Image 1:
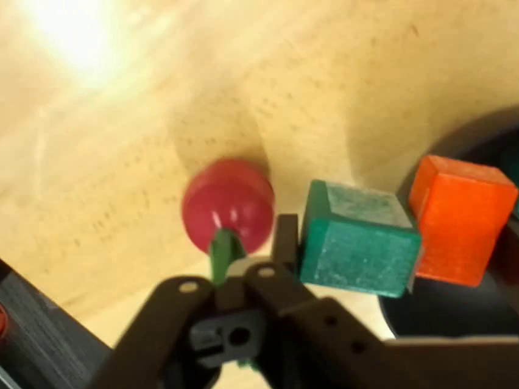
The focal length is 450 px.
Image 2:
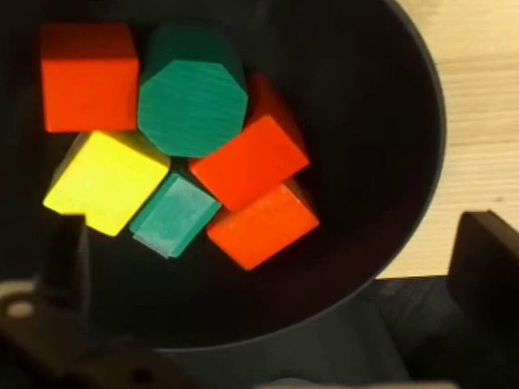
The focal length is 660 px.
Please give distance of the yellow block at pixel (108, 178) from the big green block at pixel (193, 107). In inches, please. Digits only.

1.8

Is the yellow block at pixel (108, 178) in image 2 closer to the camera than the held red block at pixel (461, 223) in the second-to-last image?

no

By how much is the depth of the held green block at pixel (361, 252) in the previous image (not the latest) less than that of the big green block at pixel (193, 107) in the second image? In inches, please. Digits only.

3.1

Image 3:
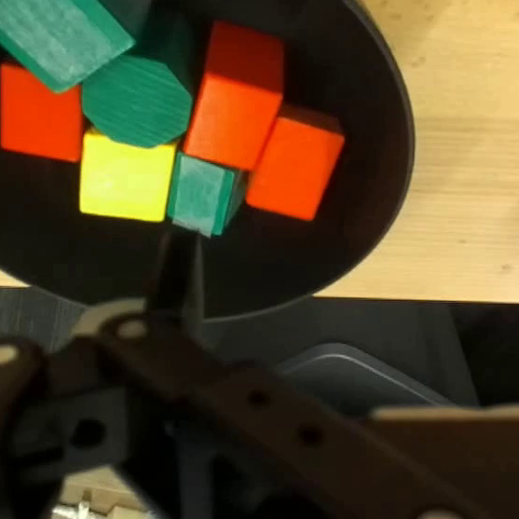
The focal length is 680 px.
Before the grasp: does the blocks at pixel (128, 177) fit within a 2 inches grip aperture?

yes

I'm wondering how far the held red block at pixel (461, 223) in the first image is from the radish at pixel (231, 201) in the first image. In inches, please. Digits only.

4.7

